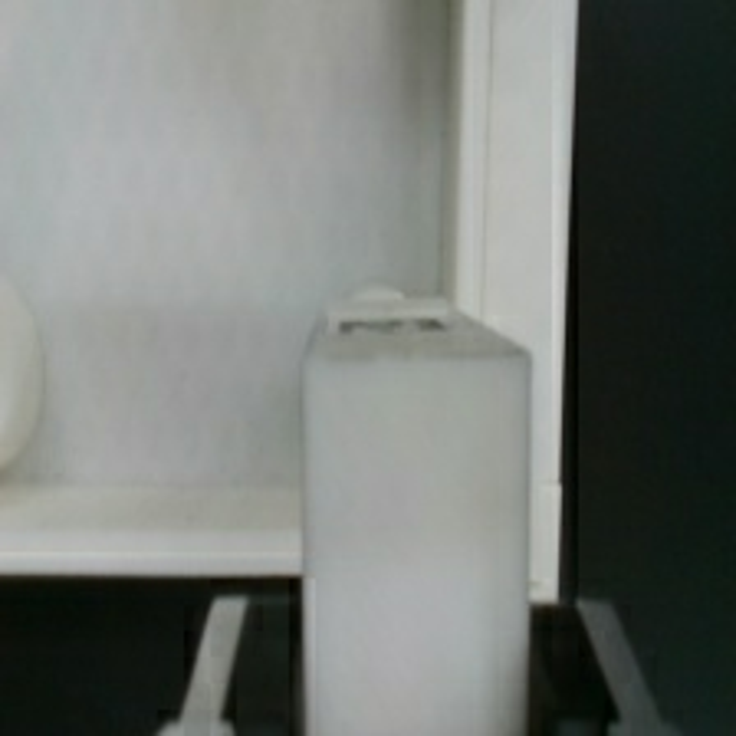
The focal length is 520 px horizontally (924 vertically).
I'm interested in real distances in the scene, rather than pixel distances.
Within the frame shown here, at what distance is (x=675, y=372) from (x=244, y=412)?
13.2 cm

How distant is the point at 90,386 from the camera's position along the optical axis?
159 mm

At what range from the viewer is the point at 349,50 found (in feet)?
0.49

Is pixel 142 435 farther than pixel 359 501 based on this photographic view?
Yes

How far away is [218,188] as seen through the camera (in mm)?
154

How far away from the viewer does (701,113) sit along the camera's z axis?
154mm

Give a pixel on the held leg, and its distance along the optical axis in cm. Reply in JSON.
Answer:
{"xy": [422, 494], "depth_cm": 6.6}

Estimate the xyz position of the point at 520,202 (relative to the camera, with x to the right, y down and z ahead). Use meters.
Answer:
(0.036, -0.022, 0.127)

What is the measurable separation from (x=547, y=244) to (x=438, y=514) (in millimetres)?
76

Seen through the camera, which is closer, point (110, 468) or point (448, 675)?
point (448, 675)

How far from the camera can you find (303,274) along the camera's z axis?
15.5 cm

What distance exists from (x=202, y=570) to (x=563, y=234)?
0.338 feet

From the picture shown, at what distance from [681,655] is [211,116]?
6.80 inches

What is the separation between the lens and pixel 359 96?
151 mm

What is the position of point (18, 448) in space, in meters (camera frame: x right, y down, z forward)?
(-0.102, 0.014, 0.149)

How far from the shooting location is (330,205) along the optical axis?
6.06 inches

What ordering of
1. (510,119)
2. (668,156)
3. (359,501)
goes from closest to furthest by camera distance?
(359,501) → (510,119) → (668,156)

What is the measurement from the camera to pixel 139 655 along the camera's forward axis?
16.7cm
